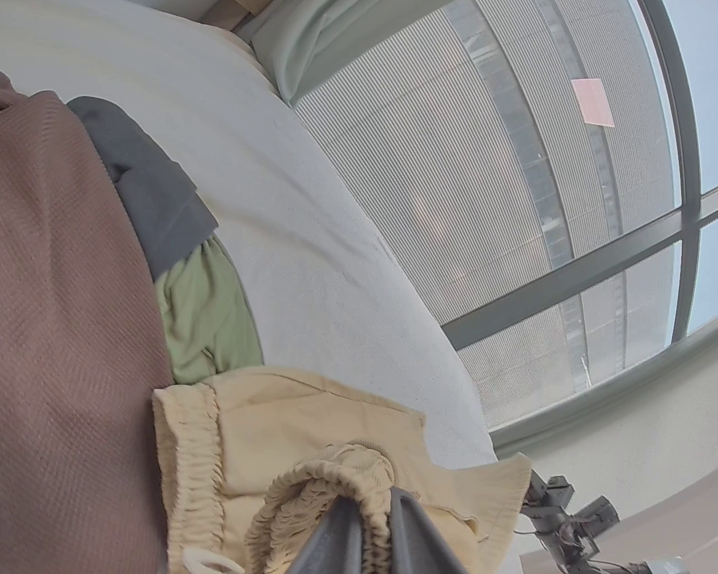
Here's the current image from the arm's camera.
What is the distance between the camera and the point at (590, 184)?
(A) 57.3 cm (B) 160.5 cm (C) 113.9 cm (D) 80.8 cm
(C) 113.9 cm
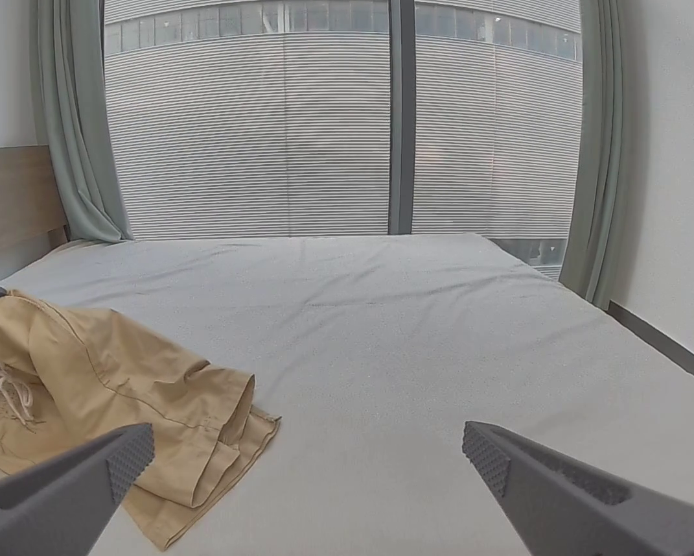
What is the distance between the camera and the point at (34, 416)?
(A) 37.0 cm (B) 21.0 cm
(A) 37.0 cm
